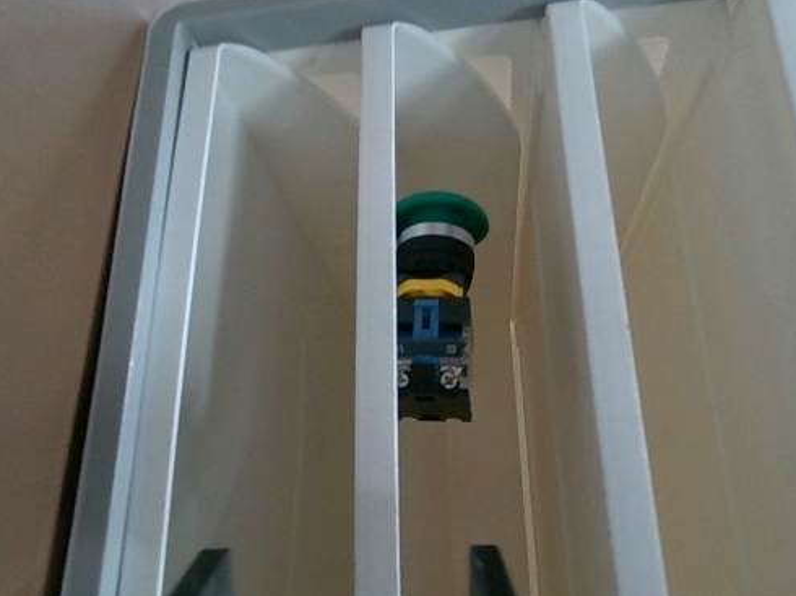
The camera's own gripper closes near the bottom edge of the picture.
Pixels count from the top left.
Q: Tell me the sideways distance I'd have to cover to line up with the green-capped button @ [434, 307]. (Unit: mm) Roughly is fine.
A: 25 mm right
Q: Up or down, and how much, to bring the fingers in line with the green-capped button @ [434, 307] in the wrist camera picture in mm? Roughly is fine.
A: 68 mm up
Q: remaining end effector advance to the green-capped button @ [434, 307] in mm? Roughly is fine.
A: 53 mm
